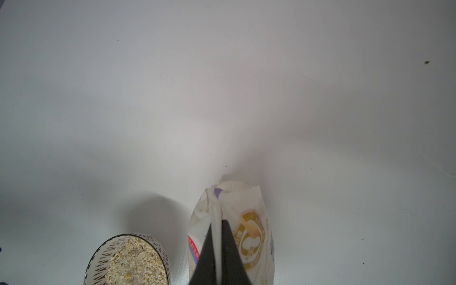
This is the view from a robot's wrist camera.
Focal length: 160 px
In end-effector terms, how much left/right and up/down until the tool tip points at the bowl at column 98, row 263?
Answer: Left: 169 mm and down: 150 mm
Along the gripper's axis, how far is the bowl ahead of the jaws?
Answer: 61 mm
